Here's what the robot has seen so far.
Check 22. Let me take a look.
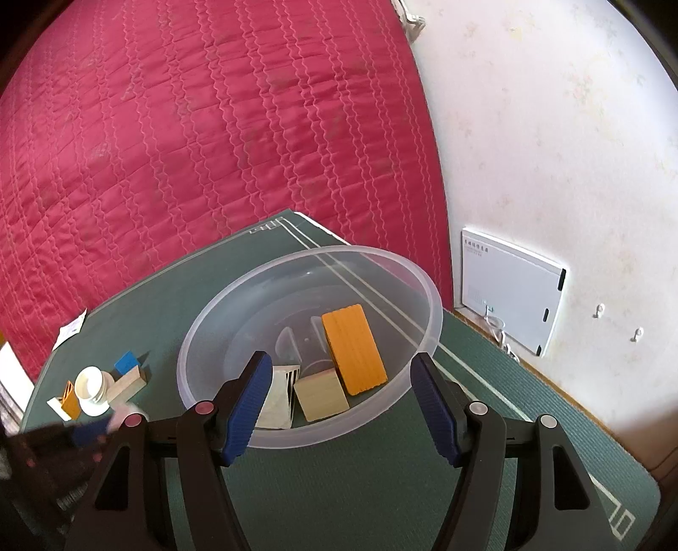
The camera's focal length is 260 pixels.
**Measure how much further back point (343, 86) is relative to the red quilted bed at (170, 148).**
8.9 cm.

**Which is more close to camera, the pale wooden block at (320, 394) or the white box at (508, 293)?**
The pale wooden block.

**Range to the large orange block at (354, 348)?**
17.4 cm.

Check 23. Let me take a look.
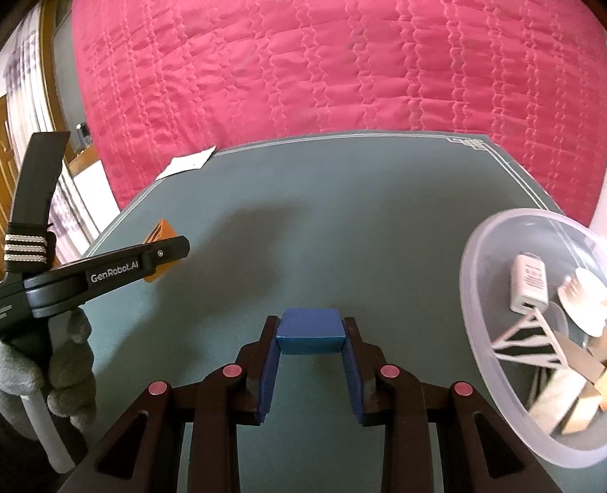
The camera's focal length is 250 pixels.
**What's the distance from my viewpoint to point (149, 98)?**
50.8 cm.

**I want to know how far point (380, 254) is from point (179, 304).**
18.5 cm.

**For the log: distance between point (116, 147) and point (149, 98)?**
24.4 cm.

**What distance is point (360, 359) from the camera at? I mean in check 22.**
17.3 cm.

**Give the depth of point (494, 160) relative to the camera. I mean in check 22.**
56.8 cm.

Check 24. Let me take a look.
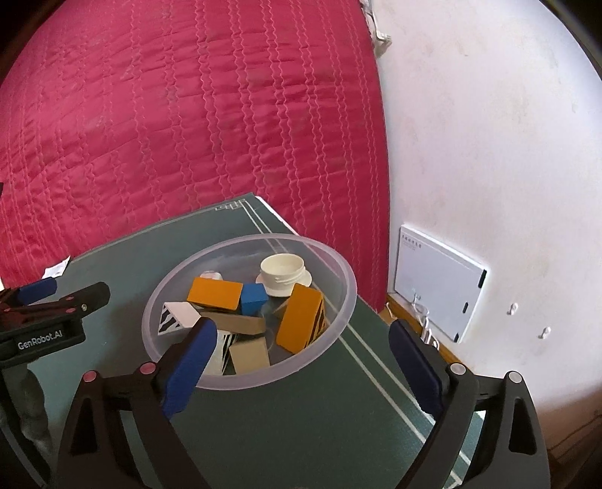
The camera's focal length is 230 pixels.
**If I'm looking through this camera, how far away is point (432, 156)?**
60.5 cm.

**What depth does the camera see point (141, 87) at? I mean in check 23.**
48.8 cm.

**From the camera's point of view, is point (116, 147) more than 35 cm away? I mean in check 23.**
Yes.

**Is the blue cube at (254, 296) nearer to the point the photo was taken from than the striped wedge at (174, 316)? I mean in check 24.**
No.

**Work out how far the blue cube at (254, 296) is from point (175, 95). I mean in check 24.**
59.2 cm.

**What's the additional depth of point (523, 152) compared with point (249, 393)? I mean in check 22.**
38.5 cm.

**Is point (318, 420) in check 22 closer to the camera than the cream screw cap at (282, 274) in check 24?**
Yes.

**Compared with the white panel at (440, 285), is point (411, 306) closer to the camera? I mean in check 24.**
No.

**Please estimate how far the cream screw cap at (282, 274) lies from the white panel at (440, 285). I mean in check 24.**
70.6 cm.

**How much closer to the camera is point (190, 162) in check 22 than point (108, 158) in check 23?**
17.6 cm.

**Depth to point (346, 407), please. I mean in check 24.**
14.4 cm.

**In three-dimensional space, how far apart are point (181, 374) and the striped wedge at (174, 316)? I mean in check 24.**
12.7 cm.

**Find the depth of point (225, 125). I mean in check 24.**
53.4 cm.

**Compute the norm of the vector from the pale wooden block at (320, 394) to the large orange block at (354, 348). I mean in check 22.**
3.9 cm.

